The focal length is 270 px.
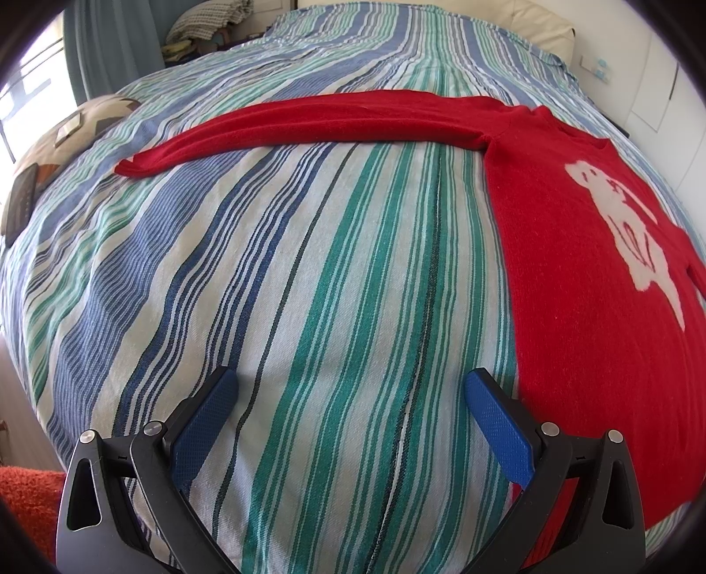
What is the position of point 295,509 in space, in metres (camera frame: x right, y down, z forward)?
(-0.018, 0.073, 0.069)

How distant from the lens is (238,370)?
0.308ft

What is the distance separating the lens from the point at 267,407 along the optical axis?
0.286ft

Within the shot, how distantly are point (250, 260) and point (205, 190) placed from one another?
0.072 meters

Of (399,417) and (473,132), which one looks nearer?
(399,417)

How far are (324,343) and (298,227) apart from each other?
0.199 ft

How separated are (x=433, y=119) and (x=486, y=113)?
0.086 metres

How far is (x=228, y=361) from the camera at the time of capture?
0.312ft

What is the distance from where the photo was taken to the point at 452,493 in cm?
7.1

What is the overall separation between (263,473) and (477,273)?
0.122 m

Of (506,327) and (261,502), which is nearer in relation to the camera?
(261,502)

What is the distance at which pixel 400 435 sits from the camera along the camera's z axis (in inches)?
3.27

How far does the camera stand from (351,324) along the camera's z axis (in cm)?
10.4

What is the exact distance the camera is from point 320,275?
0.115 metres

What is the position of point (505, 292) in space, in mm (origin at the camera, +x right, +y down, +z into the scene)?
(73, 0, 113)

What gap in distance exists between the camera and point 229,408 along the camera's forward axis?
8.4cm

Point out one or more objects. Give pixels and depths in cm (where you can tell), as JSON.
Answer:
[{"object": "red long-sleeved sweater", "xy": [587, 309]}, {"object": "striped bedspread", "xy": [308, 287], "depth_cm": 11.2}, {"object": "patterned cushion", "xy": [66, 137]}, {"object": "orange rug", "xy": [26, 499]}]

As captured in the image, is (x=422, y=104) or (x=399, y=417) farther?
(x=422, y=104)
